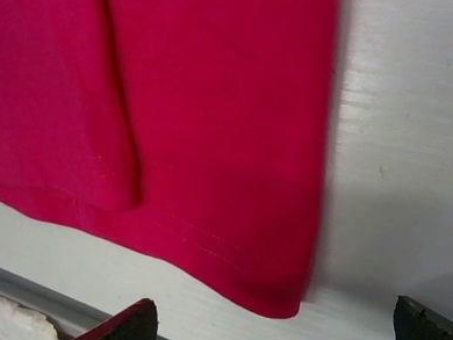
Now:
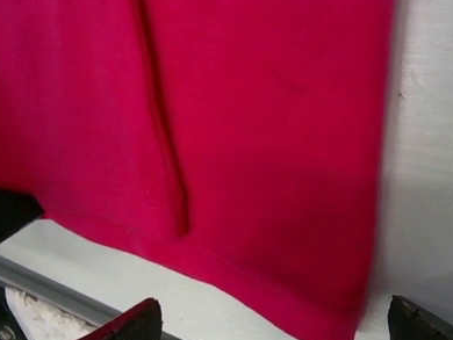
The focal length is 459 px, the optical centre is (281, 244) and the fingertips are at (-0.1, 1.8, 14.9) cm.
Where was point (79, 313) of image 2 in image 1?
[12, 295]
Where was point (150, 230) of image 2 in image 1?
[100, 200]
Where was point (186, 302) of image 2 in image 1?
[126, 279]
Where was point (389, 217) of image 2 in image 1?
[333, 199]
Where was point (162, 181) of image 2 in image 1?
[115, 147]
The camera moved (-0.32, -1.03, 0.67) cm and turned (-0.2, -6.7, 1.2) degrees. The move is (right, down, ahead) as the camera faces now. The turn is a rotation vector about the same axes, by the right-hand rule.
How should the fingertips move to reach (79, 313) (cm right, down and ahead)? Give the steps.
Same point in image 1: (12, 295)
Lens distortion: small
Without the rotation = (12, 295) rotated by (0.2, 6.7, -1.2) degrees = (81, 295)
Parallax in y = 295 − 313 = -18 px
Pixels from centre = 295 − 244 = 51 px
Depth = (focal length × move down − pixels from centre × move ahead) ÷ parallax = (459 × (-1.03) − 51 × 0.67) ÷ (-18) = (-472.77 − 34.17) ÷ (-18) = -506.94 ÷ (-18) = 28.2 cm
Right of the camera = (x − centre x) × depth ÷ focal length = (79 − 281) × 28.2 ÷ 459 = -12.4 cm
Down from the camera = (y − centre y) × depth ÷ focal length = (313 − 244) × 28.2 ÷ 459 = 4.2 cm
From the fingertips = (right, down, depth) − fingertips = (-12.4, 4.2, 28.2) − (-0.1, 1.8, 14.9) = (-12.3, 2.4, 13.3) cm
Would closing now pinch that exact spot? no
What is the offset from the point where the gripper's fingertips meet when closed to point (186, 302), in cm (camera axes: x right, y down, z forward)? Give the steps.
Same point in image 1: (126, 279)
Lens distortion: small
Without the rotation = (126, 279) rotated by (0.2, 6.7, -1.2) degrees = (185, 279)
Parallax in y = 279 − 302 = -23 px
Pixels from centre = 279 − 244 = 35 px
Depth = (focal length × move down − pixels from centre × move ahead) ÷ parallax = (459 × (-1.03) − 35 × 0.67) ÷ (-23) = (-472.77 − 23.45) ÷ (-23) = -496.22 ÷ (-23) = 21.6 cm
Right of the camera = (x − centre x) × depth ÷ focal length = (186 − 281) × 21.6 ÷ 459 = -4.5 cm
Down from the camera = (y − centre y) × depth ÷ focal length = (302 − 244) × 21.6 ÷ 459 = 2.7 cm
From the fingertips = (right, down, depth) − fingertips = (-4.5, 2.7, 21.6) − (-0.1, 1.8, 14.9) = (-4.4, 0.9, 6.7) cm
Would closing now pinch that exact spot? no
